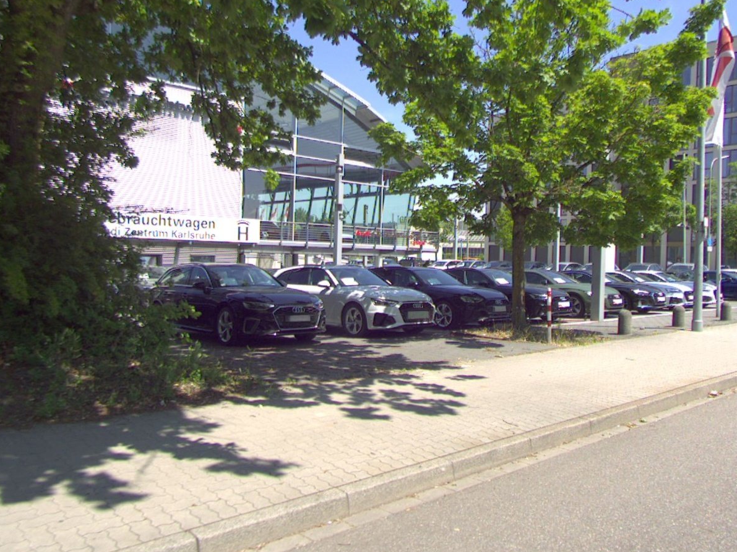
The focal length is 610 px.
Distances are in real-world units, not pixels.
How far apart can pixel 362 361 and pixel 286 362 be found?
3.31ft

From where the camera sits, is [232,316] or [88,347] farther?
[232,316]

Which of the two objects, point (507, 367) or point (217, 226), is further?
point (217, 226)

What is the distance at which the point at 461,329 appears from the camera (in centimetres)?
1223

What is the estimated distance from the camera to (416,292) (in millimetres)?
12093

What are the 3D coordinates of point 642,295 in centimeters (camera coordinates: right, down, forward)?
(833, 56, 1907)

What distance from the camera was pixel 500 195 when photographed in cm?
1217

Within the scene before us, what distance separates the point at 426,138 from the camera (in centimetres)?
1260

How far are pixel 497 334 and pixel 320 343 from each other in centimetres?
345

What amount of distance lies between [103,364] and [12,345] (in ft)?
2.95

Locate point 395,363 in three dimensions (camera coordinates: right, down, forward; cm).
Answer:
(35, 111, 809)

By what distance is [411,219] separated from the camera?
12.5m

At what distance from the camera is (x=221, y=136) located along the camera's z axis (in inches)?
434

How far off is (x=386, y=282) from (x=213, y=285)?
4082mm

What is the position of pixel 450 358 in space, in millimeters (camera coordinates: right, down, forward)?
(1140, 1109, 8686)

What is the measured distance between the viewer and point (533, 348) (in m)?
9.84

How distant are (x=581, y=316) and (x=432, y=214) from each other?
7159 millimetres

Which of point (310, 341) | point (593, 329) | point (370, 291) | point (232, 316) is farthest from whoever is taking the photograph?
point (593, 329)

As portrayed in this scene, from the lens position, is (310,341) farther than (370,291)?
No

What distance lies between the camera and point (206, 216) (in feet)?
84.0

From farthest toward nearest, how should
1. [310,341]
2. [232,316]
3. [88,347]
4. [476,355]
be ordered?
[310,341] > [232,316] > [476,355] > [88,347]

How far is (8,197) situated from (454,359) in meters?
5.72

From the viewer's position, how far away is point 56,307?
5.66 metres
